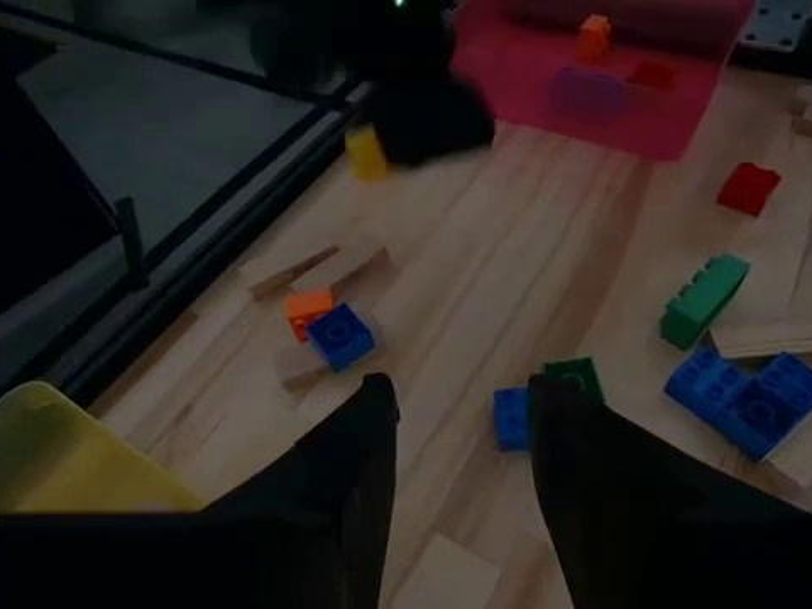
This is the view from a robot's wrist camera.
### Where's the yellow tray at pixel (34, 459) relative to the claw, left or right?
Left

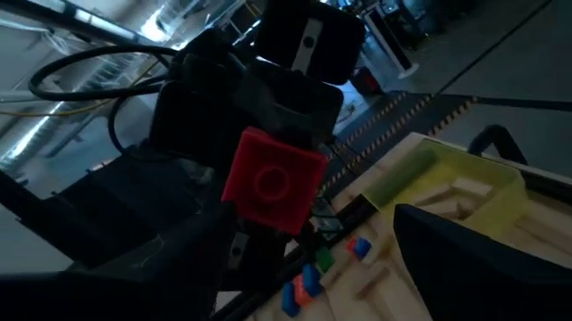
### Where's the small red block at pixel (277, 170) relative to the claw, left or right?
Left

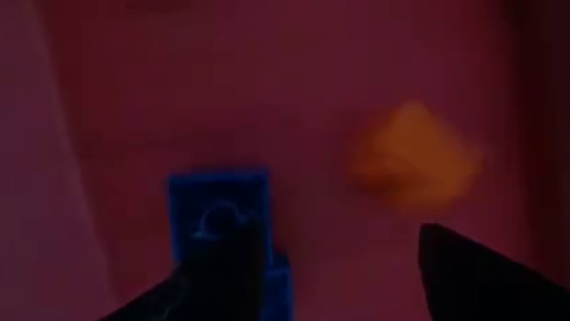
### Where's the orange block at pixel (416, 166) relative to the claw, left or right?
Right

